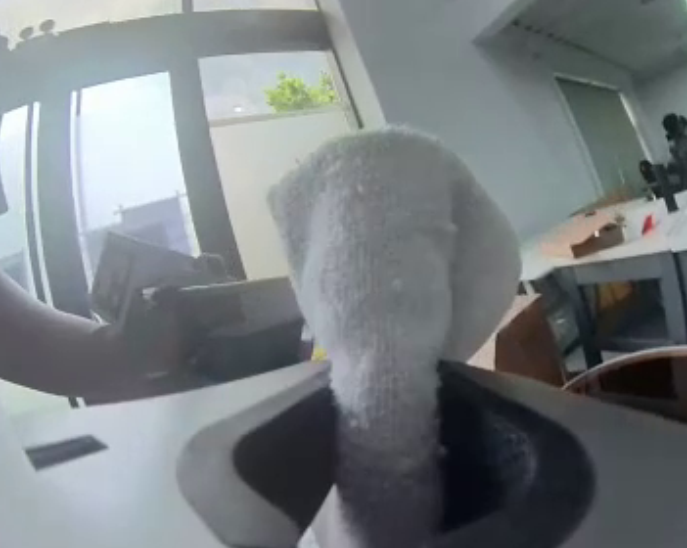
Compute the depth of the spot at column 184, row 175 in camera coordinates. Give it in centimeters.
138.3 centimeters
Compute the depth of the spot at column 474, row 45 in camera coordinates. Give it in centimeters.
180.5 centimeters
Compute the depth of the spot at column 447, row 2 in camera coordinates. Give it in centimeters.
174.7 centimeters
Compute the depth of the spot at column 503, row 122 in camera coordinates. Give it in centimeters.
182.6 centimeters
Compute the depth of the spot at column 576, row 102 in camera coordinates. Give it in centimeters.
253.1 centimeters
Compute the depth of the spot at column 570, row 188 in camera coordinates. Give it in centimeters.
208.1 centimeters
